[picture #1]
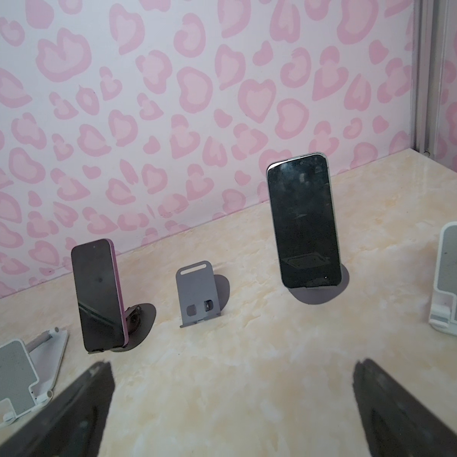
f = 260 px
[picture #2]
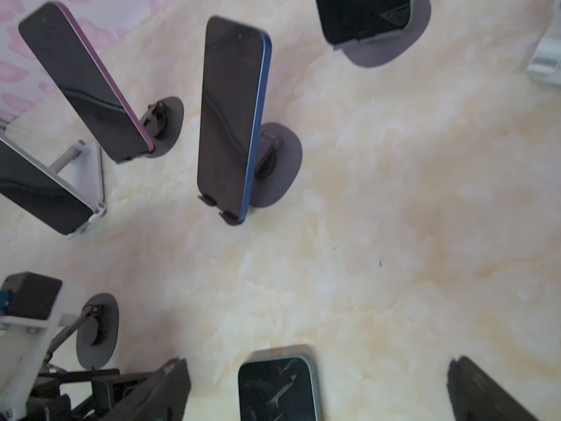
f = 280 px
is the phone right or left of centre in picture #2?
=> left
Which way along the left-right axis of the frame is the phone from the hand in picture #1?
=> right
